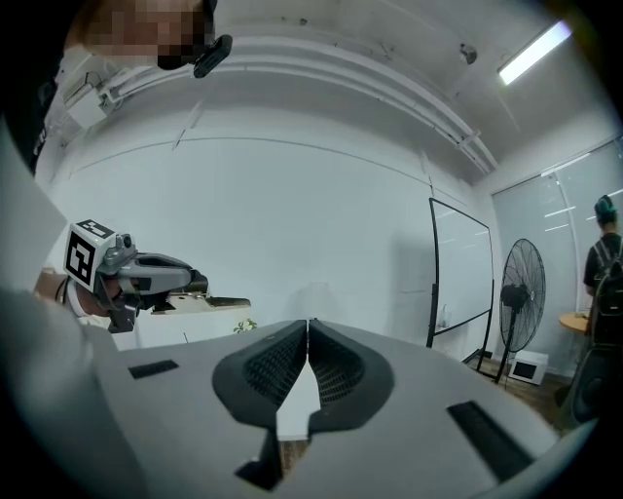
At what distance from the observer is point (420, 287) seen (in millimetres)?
1058

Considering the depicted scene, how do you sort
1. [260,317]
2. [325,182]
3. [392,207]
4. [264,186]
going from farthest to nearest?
[392,207] → [325,182] → [264,186] → [260,317]

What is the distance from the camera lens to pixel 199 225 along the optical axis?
813mm

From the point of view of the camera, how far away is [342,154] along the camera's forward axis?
43.89 inches

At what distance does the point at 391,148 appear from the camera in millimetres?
1285

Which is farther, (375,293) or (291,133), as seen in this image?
(291,133)

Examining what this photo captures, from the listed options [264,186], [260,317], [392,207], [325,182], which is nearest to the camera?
[260,317]

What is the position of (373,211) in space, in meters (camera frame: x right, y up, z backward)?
(0.479, 0.277, -1.074)

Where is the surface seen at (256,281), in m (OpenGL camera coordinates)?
(-0.328, -0.205, -0.836)

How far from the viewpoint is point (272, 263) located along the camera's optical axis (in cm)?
87.0

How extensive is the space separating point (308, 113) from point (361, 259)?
144.8cm

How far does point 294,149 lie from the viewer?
103.5cm

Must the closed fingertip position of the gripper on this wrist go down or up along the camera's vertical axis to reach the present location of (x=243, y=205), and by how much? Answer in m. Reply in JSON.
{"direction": "up", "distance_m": 0.324}

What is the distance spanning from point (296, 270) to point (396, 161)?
1437mm

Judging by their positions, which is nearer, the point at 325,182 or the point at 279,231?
the point at 279,231

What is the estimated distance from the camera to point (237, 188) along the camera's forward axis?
0.901m

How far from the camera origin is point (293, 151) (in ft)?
3.383

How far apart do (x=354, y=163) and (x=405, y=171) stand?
1.977 feet

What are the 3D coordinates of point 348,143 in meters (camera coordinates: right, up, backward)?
(0.331, 0.932, -1.154)

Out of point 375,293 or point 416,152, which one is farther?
point 416,152

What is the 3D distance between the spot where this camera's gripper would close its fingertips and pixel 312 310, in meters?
0.681

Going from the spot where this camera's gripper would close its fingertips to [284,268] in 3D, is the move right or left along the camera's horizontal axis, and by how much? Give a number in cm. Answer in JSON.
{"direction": "left", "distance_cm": 15.5}

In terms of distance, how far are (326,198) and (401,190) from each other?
0.761 metres

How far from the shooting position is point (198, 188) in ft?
2.769

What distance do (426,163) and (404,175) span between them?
23.73 inches

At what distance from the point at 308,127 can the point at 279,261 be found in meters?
1.196

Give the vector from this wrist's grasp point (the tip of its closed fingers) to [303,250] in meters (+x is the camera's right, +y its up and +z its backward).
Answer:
(-0.045, 0.027, -0.813)
